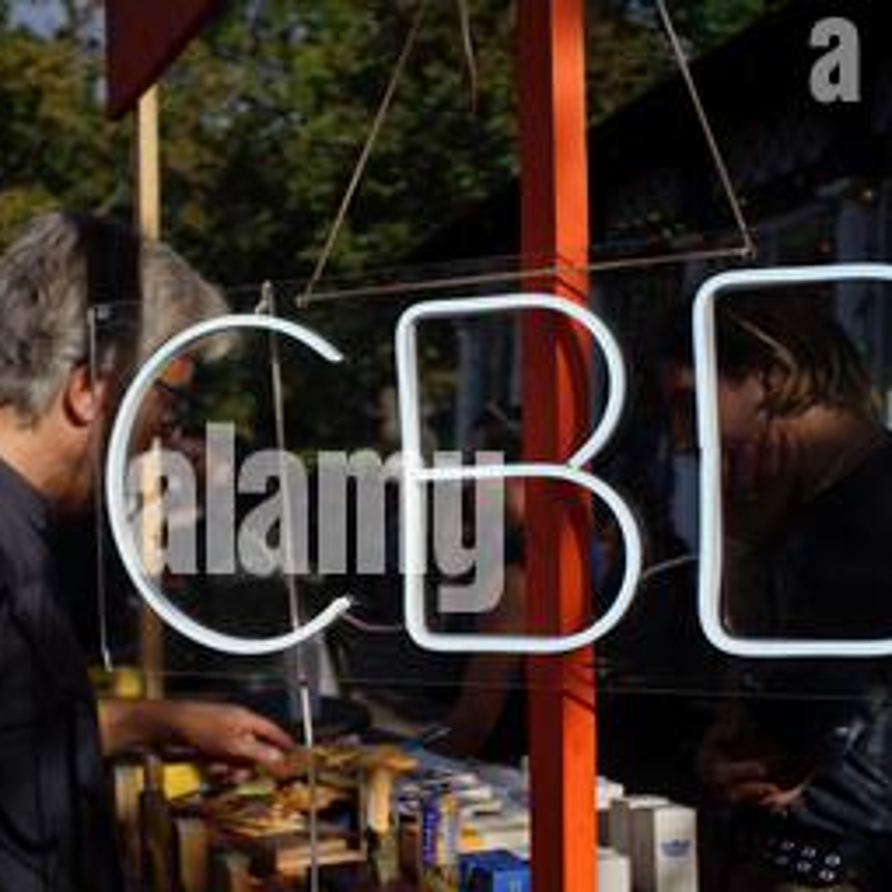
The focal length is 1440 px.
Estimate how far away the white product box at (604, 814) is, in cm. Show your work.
Opposite edges: (611, 779), (609, 846)
Physical size ≈ 11.7 cm
Size in the image = √((611 − 609)² + (846 − 779)²) = 67 px
Distance from the camera = focal length × physical size ÷ size in the image = 1440 × 11.7 ÷ 67 = 251.5 cm
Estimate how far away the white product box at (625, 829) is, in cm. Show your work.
Opposite edges: (604, 806), (668, 806)
Physical size ≈ 10.4 cm
Size in the image = 668 − 604 = 64 px
Distance from the camera = focal length × physical size ÷ size in the image = 1440 × 10.4 ÷ 64 = 234.0 cm
